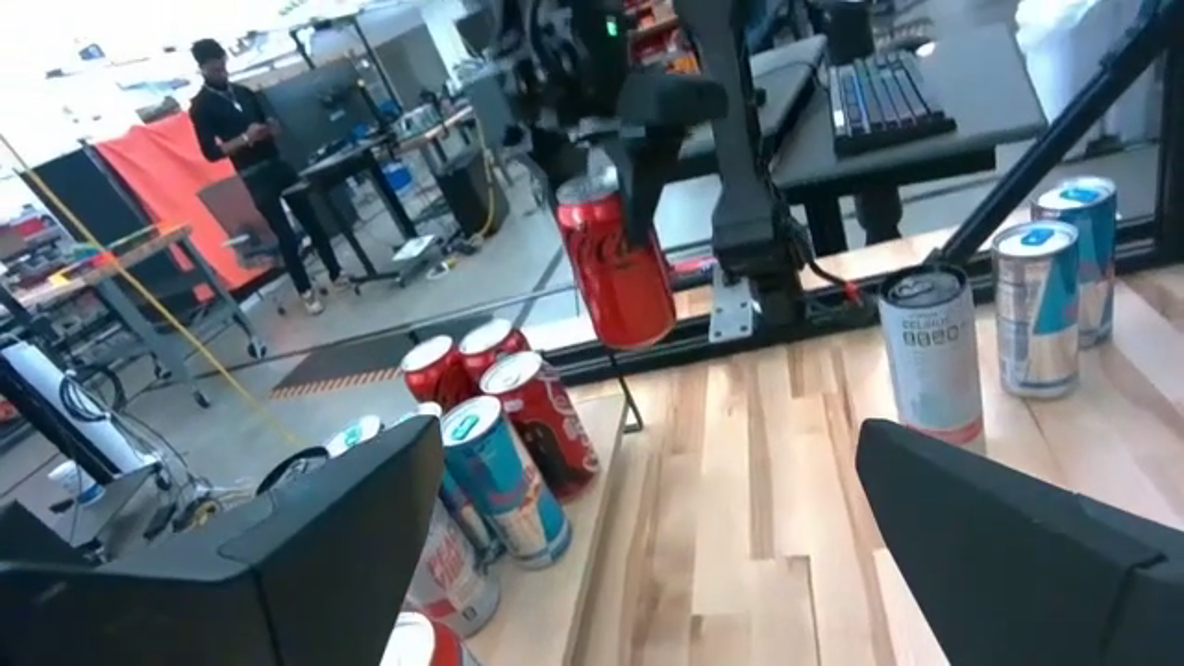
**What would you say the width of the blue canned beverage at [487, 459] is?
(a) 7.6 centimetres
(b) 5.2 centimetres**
b

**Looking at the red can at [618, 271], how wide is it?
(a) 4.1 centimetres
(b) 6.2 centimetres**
b

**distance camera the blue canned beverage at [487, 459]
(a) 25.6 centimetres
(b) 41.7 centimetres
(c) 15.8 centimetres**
b

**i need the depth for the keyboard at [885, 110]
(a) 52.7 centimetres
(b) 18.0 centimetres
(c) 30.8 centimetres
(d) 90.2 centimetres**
d

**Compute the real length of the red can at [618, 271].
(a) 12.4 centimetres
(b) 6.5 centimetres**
a

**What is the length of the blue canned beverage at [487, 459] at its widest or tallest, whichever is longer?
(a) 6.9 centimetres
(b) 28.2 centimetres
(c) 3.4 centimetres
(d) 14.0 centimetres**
d

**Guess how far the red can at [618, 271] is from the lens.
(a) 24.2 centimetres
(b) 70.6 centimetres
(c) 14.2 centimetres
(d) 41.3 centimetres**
d

